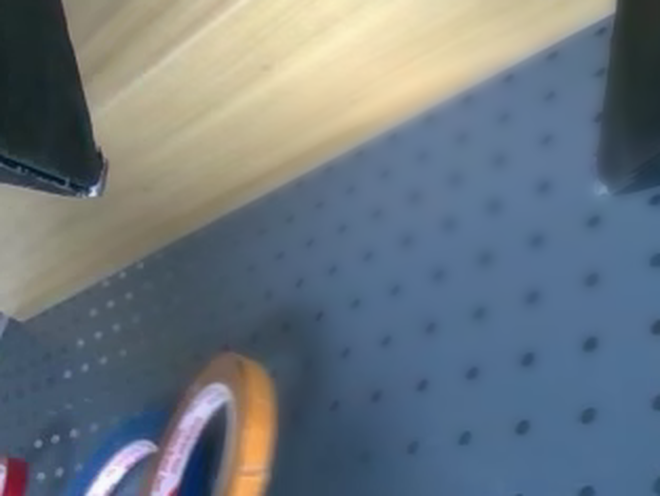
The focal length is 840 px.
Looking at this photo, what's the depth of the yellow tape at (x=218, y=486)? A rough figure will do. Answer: 304 millimeters.
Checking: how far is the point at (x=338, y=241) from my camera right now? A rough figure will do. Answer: 399 millimeters.
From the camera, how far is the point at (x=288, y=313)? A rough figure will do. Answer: 400 millimeters.
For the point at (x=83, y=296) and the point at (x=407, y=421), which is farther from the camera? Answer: The point at (x=83, y=296).
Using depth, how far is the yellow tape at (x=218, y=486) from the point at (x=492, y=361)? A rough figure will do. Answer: 108 millimeters.
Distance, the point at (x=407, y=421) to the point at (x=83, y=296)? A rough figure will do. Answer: 387 millimeters.
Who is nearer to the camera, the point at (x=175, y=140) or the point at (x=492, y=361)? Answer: The point at (x=492, y=361).
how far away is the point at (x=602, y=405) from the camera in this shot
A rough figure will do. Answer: 240 millimeters.
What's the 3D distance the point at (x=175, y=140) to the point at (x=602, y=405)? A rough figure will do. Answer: 298 millimeters.
